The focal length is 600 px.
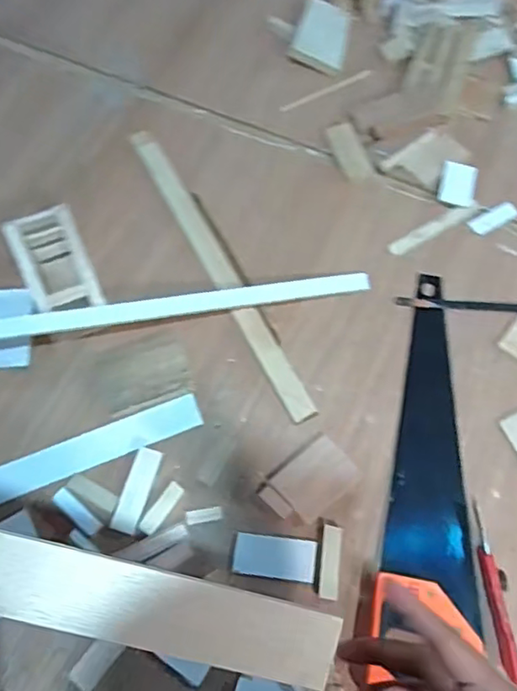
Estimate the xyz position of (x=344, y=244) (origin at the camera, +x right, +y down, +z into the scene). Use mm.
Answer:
(117, -137, 827)

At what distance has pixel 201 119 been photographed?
93.8 cm

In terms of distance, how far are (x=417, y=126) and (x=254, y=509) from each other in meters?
0.603

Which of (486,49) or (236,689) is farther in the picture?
(486,49)

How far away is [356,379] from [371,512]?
0.164 meters

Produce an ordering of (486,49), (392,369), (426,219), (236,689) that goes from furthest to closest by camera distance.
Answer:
(486,49) → (426,219) → (392,369) → (236,689)

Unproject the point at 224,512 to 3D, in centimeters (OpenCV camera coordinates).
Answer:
(-3.8, 18.9, 66.8)

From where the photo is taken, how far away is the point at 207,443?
27.81 inches

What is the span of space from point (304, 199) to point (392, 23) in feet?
1.221

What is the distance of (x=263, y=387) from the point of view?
0.734 metres

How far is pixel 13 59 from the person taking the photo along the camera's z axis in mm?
969

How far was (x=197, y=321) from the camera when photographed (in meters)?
0.758

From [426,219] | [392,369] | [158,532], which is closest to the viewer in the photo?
[158,532]

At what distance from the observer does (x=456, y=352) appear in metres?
0.757

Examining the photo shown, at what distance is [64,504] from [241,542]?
204mm

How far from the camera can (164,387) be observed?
2.395 feet

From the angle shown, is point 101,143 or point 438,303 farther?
point 101,143

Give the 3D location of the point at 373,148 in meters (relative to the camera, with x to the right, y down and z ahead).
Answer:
(0.168, -0.287, 0.890)

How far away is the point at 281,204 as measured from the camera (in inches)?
33.63

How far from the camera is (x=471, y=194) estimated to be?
2.822ft

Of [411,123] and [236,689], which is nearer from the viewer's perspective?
[236,689]

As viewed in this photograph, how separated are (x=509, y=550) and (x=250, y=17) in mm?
885

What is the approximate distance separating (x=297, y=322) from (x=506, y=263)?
29.8 cm
